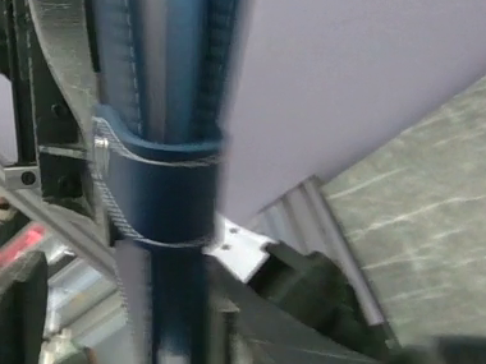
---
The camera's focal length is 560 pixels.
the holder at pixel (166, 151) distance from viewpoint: 10.4 cm
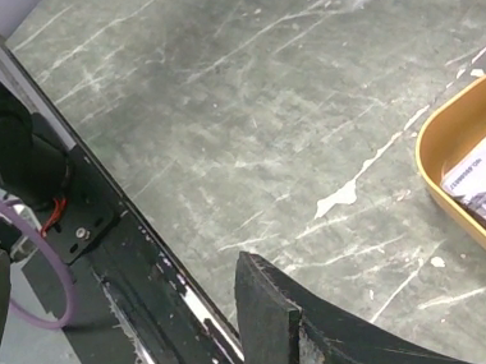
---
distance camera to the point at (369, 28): 48.3 cm
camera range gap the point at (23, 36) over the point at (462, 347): 33.5 cm
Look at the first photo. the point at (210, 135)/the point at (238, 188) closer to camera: the point at (210, 135)
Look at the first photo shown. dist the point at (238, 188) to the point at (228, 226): 26.6 cm
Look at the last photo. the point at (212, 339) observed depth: 42.6 cm
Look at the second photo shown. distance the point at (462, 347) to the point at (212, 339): 16.9 cm
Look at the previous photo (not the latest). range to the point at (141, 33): 9.8 cm
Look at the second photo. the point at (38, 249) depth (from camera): 53.0 cm
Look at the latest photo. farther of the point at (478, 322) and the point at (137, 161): the point at (137, 161)
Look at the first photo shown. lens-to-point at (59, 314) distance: 100.5 cm
